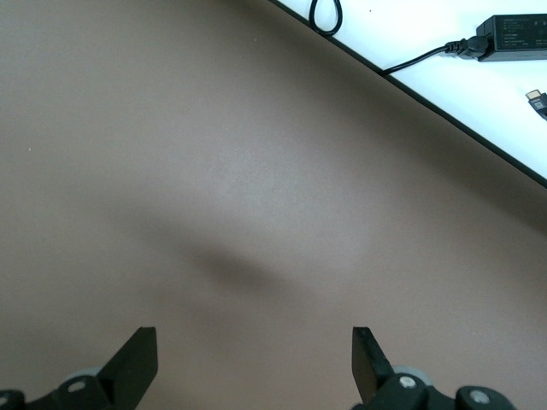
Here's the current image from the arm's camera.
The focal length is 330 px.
Question: Range to pixel (50, 67)? Use a full sentence.
Answer: In this image, the depth of pixel (50, 67) is roughly 36.2 cm.

Question: What depth does the camera see pixel (125, 181) at? Tell me briefly.
Answer: By my estimate, pixel (125, 181) is 37.3 cm from the camera.

Question: At what distance from the camera does pixel (338, 371) appear? Tell me briefly.
Answer: The range from the camera to pixel (338, 371) is 40.3 cm.

